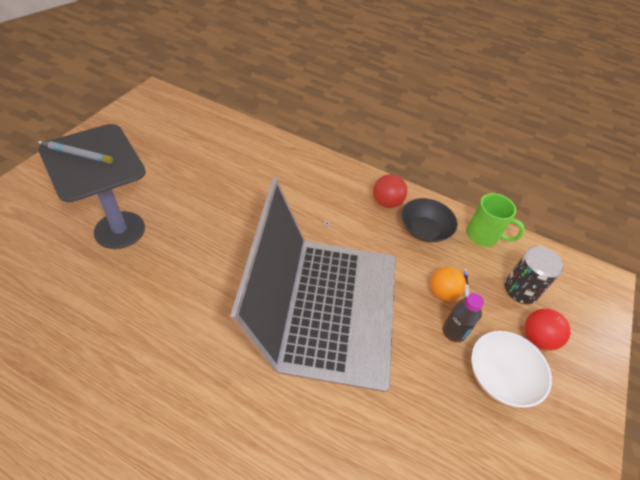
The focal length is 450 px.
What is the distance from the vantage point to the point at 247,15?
302.1 cm

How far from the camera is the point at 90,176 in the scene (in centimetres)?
78.0

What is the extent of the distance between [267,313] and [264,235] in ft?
0.44

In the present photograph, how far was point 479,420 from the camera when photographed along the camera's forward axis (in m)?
0.78

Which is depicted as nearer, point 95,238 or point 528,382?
point 528,382

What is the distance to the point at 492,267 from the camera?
3.251ft

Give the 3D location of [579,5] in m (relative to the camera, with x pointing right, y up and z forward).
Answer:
(2.078, 1.878, 3.612)

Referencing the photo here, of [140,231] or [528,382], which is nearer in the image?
[528,382]

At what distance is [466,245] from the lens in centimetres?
102.4

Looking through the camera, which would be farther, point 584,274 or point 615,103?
point 615,103

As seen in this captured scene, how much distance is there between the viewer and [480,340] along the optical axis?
0.83m

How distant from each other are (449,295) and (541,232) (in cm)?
134.2

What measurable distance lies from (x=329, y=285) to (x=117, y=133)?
0.50m

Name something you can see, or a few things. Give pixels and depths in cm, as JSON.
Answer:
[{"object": "mug", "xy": [491, 226], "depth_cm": 97.5}, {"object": "bowl", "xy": [511, 369], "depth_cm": 83.8}]

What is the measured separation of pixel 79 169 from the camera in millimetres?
788

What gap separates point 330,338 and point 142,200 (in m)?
0.54

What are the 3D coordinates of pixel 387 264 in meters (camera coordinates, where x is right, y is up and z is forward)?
(0.143, -0.052, 0.956)

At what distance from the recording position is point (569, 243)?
1.98 m
